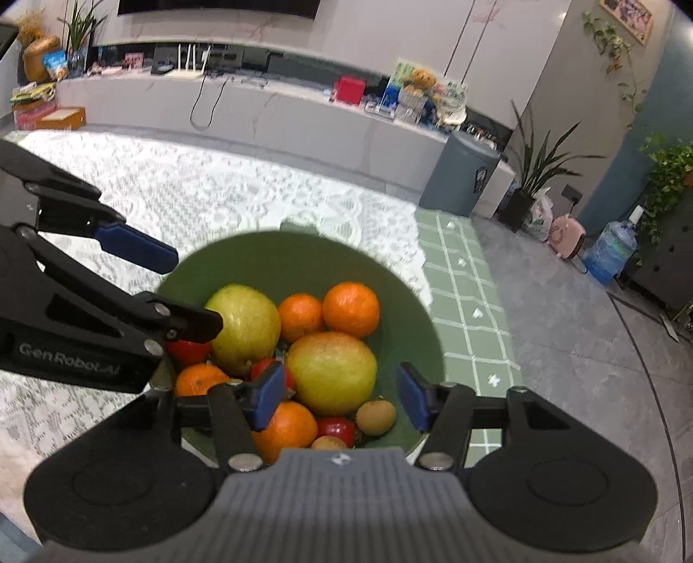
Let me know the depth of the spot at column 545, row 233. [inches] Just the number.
66.5
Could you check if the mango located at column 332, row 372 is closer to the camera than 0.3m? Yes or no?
yes
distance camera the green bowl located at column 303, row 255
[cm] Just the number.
26.8
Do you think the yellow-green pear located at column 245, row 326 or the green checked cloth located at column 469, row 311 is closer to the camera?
yellow-green pear
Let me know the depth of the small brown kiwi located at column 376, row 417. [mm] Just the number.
208
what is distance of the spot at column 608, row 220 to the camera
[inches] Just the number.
69.8
